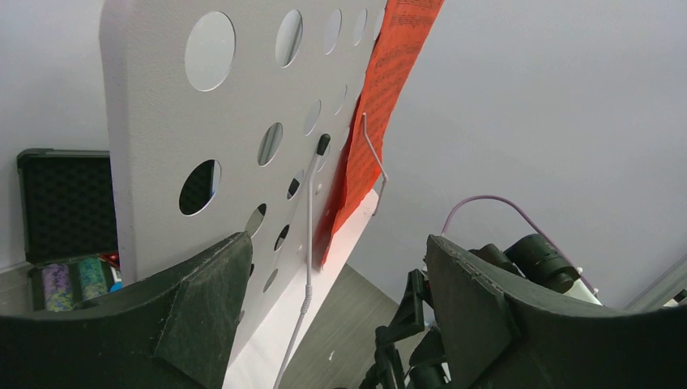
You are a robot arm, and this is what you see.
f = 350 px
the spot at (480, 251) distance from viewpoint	18.6 in
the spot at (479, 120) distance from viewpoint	31.8 in
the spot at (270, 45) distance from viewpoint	4.7 in
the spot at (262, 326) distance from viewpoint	11.3 in
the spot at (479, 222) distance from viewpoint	33.8 in
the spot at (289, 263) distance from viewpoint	11.4 in
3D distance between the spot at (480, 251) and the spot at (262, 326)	12.4 in
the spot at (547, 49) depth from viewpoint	28.1 in
